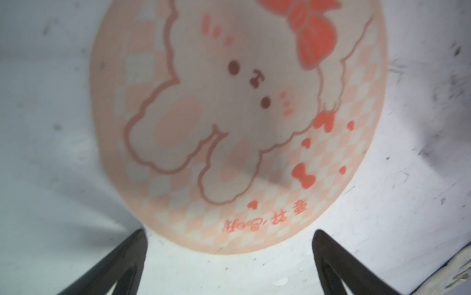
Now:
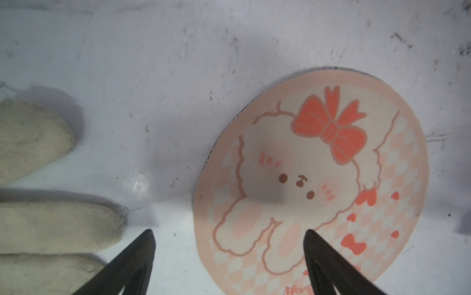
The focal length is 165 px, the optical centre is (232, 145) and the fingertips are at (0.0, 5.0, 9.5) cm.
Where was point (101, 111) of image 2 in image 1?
out of view
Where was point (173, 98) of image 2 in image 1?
out of view
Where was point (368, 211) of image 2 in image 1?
[324, 138]
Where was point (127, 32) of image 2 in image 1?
out of view
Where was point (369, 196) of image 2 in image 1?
[327, 120]
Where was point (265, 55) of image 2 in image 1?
out of view
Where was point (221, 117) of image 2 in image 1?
out of view
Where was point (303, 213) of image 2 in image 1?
[255, 126]
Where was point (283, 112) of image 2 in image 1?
out of view
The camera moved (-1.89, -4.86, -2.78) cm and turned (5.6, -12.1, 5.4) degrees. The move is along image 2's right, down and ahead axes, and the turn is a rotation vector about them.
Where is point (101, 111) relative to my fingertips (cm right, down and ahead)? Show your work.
Match in image 1: out of view, so can't triangulate
Estimated depth: about 8.5 cm
Right of the camera: about -6.8 cm
Down from the camera: about -1.6 cm
Offset = (right, down, depth) - fingertips = (-6.8, -1.6, 8.5) - (0.0, 5.0, 9.5) = (-6.8, -6.6, -1.0) cm
Would the fingertips close on that exact spot? no
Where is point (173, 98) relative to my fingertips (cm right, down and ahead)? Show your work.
Match in image 1: out of view, so can't triangulate
Estimated depth: about 8.9 cm
Right of the camera = (x - centre x) * depth / focal length = (173 - 232) * 8.9 / 165 = -3.2 cm
Down from the camera = (y - centre y) * depth / focal length = (98 - 145) * 8.9 / 165 = -2.5 cm
Offset = (right, down, depth) - fingertips = (-3.2, -2.5, 8.9) - (0.0, 5.0, 9.5) = (-3.2, -7.5, -0.6) cm
Would the fingertips close on that exact spot? no
